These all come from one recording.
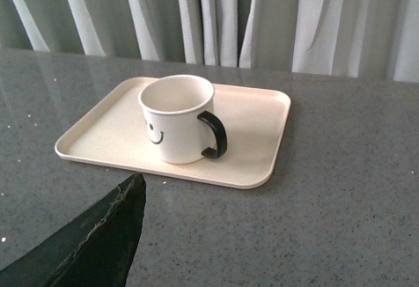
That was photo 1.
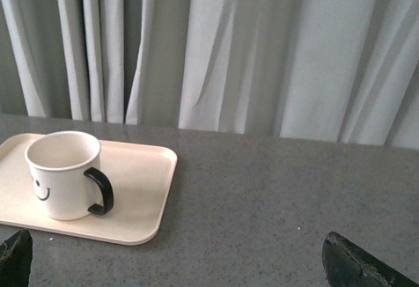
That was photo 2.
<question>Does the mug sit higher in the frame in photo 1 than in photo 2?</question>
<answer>yes</answer>
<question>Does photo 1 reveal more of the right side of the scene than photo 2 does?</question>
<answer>no</answer>
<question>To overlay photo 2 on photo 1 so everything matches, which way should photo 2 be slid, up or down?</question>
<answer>up</answer>
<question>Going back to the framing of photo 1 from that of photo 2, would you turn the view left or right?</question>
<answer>left</answer>
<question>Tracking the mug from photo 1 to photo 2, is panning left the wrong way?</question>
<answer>no</answer>
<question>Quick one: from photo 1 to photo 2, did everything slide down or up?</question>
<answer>down</answer>
